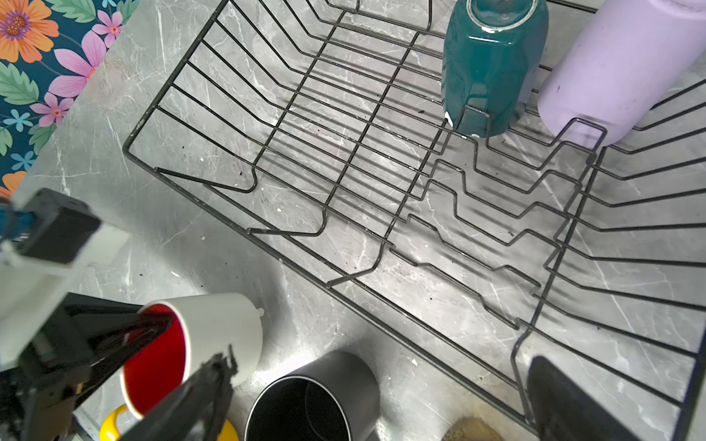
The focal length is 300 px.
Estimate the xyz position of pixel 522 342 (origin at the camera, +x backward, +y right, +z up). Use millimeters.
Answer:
(-270, 155, -104)

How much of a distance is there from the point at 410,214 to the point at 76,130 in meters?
0.559

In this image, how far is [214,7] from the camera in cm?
49.0

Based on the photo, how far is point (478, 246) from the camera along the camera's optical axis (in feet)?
0.978

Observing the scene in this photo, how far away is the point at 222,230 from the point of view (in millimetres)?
393

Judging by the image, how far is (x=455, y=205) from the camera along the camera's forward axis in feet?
1.005

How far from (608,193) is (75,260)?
0.425 m

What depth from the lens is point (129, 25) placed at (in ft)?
1.766

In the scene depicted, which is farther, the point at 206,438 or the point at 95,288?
the point at 95,288

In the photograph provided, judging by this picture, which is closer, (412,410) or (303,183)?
(412,410)

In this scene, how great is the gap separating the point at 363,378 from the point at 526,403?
14.1 cm

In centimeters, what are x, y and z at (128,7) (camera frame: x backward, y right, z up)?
(-59.9, -43.7, 39.3)

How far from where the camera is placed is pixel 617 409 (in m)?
0.243

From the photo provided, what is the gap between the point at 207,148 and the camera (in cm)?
42.9

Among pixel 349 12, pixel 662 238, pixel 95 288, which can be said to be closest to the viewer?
pixel 662 238

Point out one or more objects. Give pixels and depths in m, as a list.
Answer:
- lilac tumbler (642, 43): 0.170 m

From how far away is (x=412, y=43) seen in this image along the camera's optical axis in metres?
0.358

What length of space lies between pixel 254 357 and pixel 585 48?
390 millimetres
